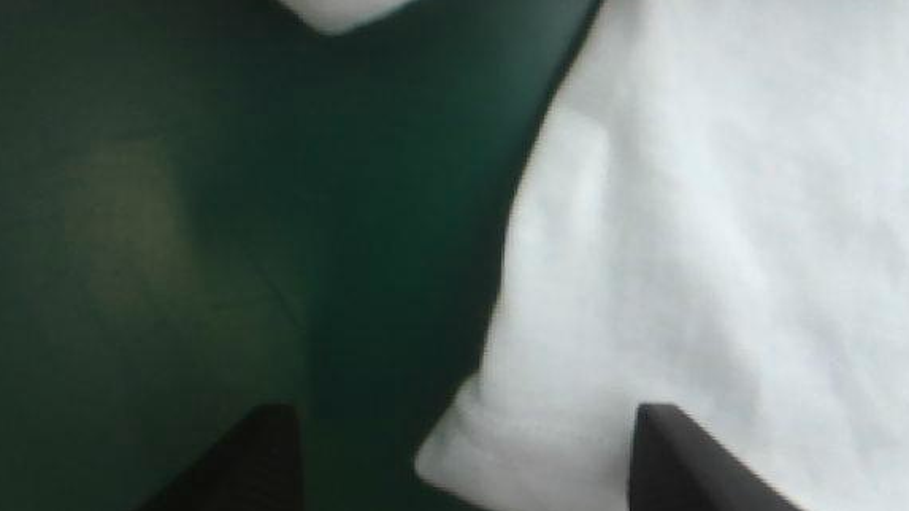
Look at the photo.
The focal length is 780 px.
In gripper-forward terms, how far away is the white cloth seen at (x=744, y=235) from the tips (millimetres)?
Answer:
around 17 mm
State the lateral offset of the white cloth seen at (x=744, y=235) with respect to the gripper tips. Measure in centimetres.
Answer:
right: 4.3 cm
